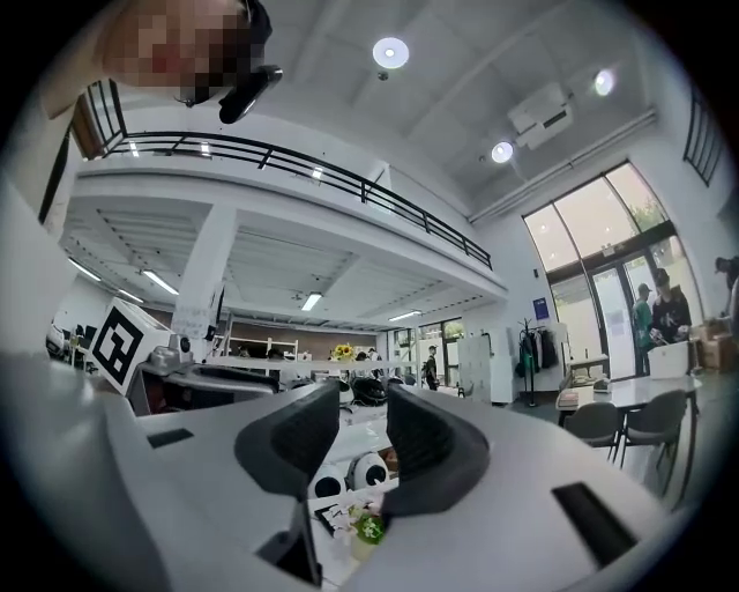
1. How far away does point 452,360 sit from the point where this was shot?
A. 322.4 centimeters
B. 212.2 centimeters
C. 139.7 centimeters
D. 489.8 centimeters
D. 489.8 centimeters
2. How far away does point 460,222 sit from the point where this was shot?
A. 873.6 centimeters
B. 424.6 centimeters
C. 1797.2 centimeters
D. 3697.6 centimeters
B. 424.6 centimeters
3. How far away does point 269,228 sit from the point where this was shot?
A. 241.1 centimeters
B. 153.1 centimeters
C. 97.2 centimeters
B. 153.1 centimeters
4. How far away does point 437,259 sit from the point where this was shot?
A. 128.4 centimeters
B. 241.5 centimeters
B. 241.5 centimeters
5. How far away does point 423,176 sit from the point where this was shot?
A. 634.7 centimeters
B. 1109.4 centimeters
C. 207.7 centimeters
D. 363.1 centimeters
D. 363.1 centimeters
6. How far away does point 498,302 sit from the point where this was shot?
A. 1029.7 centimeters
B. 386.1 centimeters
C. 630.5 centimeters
B. 386.1 centimeters
